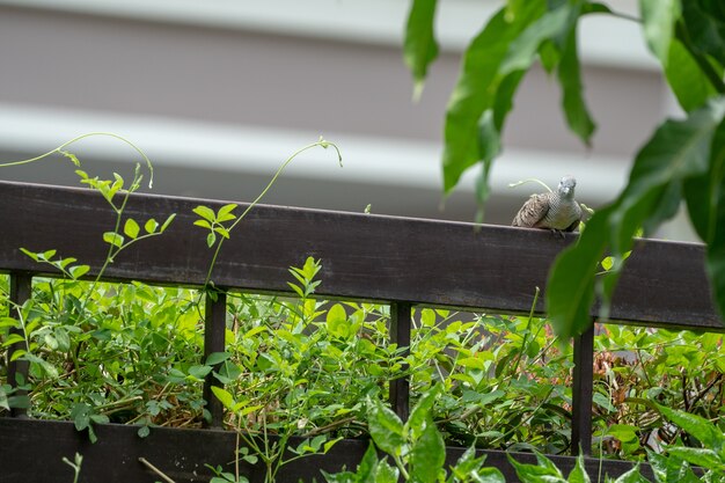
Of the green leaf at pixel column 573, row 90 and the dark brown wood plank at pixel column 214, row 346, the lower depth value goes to the green leaf.
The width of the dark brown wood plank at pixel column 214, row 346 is 0.1 ft.
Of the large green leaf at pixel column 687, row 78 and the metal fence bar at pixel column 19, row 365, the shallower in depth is the large green leaf.
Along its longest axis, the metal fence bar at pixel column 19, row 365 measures 0.8 ft.
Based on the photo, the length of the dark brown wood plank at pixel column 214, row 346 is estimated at 0.7 ft.
